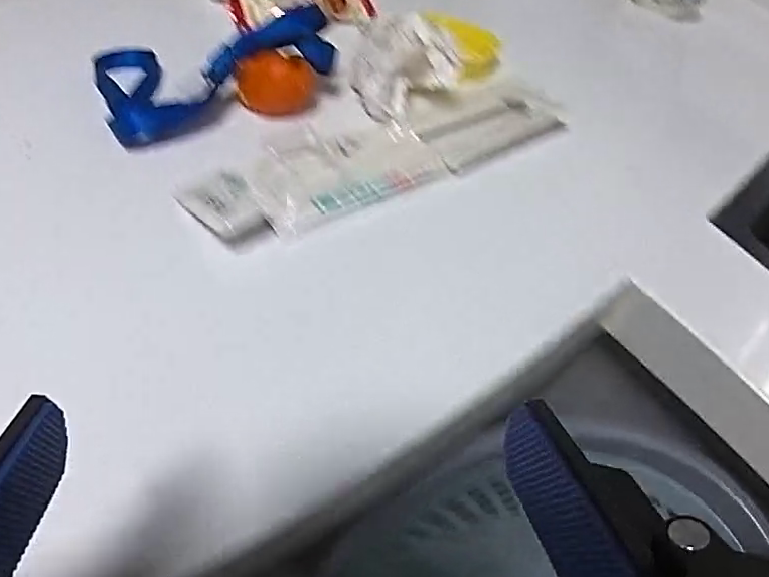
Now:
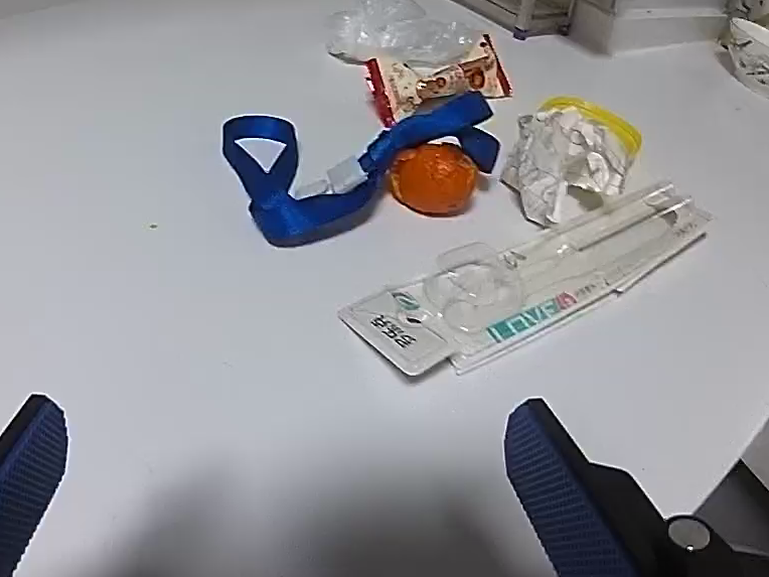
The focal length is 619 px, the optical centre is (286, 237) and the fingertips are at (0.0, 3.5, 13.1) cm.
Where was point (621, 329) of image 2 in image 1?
[456, 204]
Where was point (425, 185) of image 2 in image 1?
[263, 88]
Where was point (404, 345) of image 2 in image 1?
[225, 215]
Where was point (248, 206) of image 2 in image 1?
[108, 122]
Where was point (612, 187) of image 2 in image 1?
[454, 82]
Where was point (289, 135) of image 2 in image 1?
[151, 63]
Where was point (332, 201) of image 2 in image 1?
[181, 110]
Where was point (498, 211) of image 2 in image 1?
[341, 110]
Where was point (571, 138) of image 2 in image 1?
[407, 38]
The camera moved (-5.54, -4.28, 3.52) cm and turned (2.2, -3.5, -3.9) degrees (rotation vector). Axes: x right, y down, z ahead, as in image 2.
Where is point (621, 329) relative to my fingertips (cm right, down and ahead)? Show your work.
In image 1: (456, 204)
Lens distortion: too large to triangulate
Depth by eye ≈ 25.7 cm
Right of the camera ≈ 15.7 cm
Down from the camera ≈ 4.3 cm
Offset = (right, down, depth) − fingertips = (15.7, 4.3, 25.7) − (0.0, 3.5, 13.1) = (15.7, 0.8, 12.6) cm
Is that point where the fingertips would close? no
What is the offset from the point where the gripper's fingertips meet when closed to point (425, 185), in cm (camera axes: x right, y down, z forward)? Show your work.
In image 1: (263, 88)
Lens distortion: small
Without the rotation = (263, 88) rotated by (-2.2, 3.5, 3.9) degrees = (310, 113)
Disparity in x = 310 − 425 = -115 px
Pixels from centre = 310 − 286 = 24 px
Depth = (focal length × move right − pixels from centre × move ahead) ÷ disparity = (619 × (-5.54) − 24 × 3.52) ÷ (-115) = (-3429.26 − 84.48) ÷ (-115) = -3513.74 ÷ (-115) = 30.6 cm
Right of the camera ≈ 7.0 cm
Down from the camera ≈ -2.6 cm
Offset = (right, down, depth) − fingertips = (7.0, -2.6, 30.6) − (0.0, 3.5, 13.1) = (7.0, -6.1, 17.5) cm
Is that point where the fingertips would close? no
